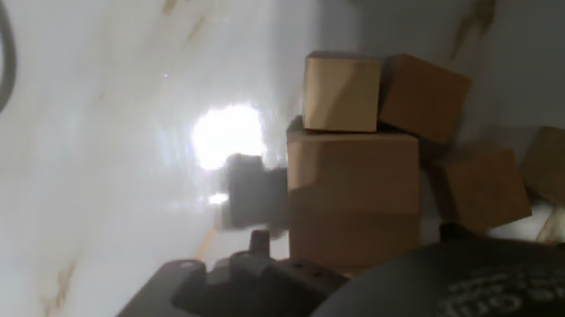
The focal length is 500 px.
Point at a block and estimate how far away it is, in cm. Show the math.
Pixel: (342, 75)
Opposite edges: (305, 90), (379, 93)
Span in pixels = sqrt((379 - 305)**2 + (93 - 90)**2) = 74 px
Real span ~ 3.0 cm
Distance = focal length * real span / span in pixels = 500 * 3.0 / 74 = 20.3 cm
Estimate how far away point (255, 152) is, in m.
0.240
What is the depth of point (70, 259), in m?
0.245
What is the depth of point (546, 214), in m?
0.239
